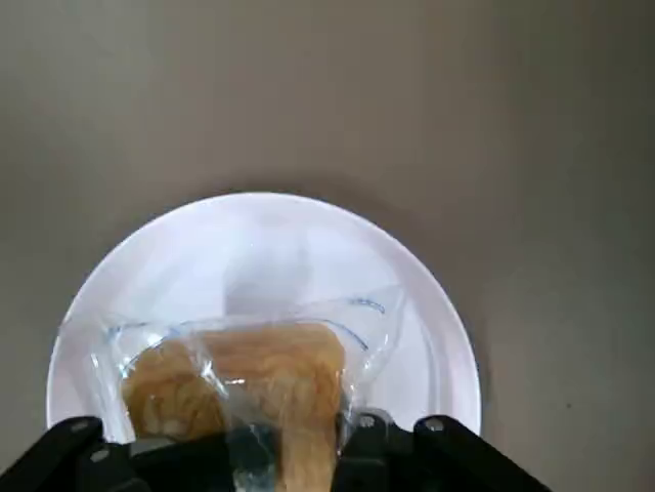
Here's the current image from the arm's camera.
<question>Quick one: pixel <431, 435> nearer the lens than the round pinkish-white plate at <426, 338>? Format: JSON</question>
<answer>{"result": true}</answer>
